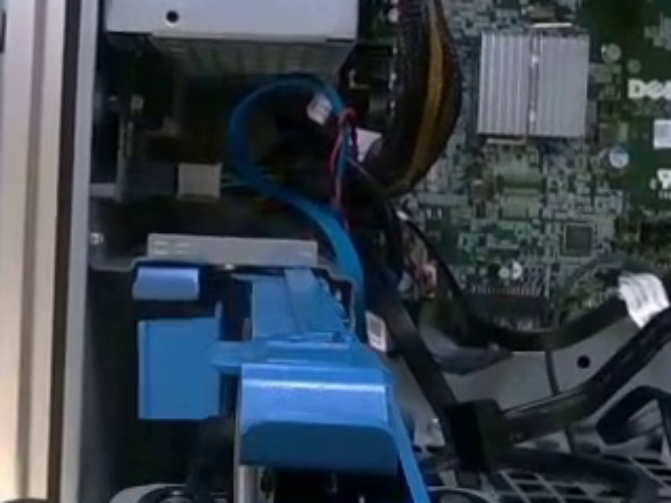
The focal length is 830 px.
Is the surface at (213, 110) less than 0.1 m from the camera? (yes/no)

no

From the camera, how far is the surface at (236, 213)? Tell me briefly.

0.269 m or so.

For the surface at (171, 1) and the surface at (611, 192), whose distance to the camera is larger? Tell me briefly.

Looks like the surface at (611, 192).

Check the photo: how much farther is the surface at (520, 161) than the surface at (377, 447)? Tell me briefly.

My estimate is 0.244 m.

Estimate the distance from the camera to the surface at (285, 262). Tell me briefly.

Approximately 0.220 m.

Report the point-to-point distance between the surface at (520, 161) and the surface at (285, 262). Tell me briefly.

roughly 0.167 m

